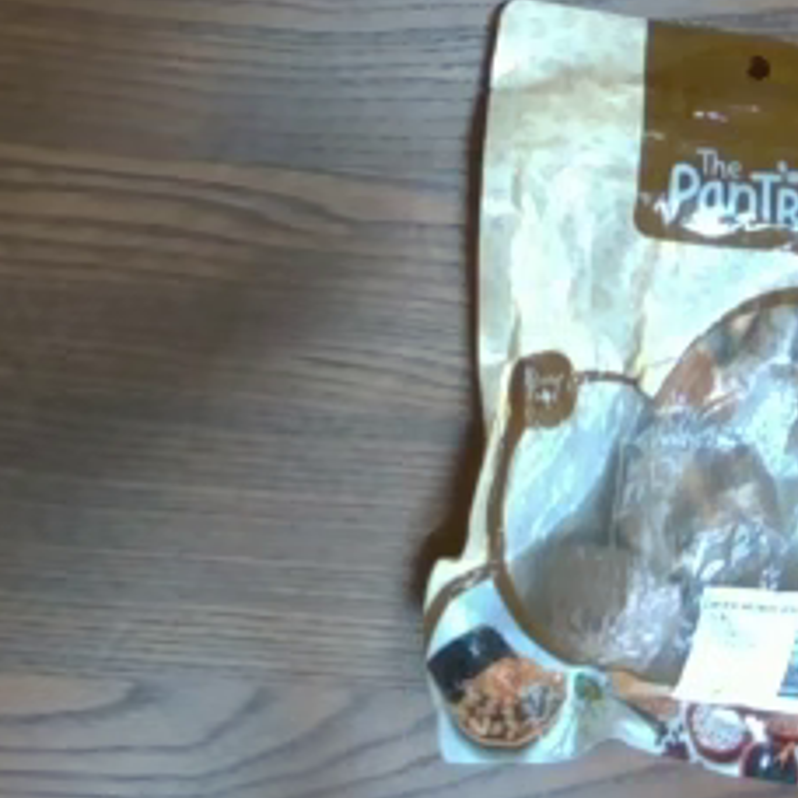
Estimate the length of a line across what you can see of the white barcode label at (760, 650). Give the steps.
Real size ≈ 3.5 cm
Edges: (753, 709), (767, 594)
Apparent size = √((767 − 753)² + (709 − 594)²) = 116 px
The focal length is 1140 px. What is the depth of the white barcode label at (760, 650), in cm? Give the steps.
Distance from the camera = focal length × real size / apparent size = 1140 × 3.5 / 116 = 34.4 cm
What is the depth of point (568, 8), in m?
0.333
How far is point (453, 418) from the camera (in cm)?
34.9
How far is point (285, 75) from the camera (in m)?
0.329
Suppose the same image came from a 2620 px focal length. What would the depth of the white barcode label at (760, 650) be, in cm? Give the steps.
Distance from the camera = focal length × real size / apparent size = 2620 × 3.5 / 116 = 79.1 cm
